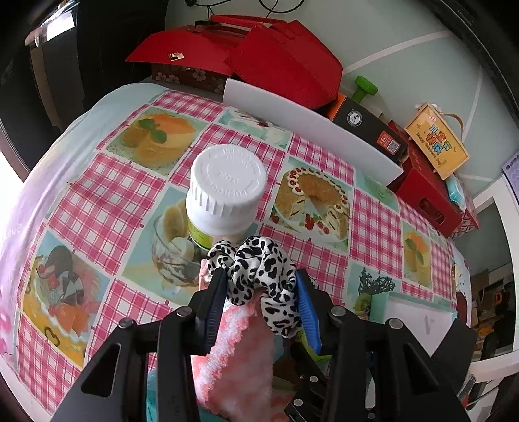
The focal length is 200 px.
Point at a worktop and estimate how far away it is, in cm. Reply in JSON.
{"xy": [97, 201], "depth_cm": 17.4}
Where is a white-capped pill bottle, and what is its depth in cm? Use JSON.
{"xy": [223, 195], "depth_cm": 11.4}
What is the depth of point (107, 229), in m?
0.169
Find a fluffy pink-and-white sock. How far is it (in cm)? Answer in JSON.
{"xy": [233, 351], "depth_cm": 10.5}
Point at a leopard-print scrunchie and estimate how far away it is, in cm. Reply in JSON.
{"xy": [259, 276], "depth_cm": 10.7}
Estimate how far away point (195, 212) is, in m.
0.136
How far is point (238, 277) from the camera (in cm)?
10.7
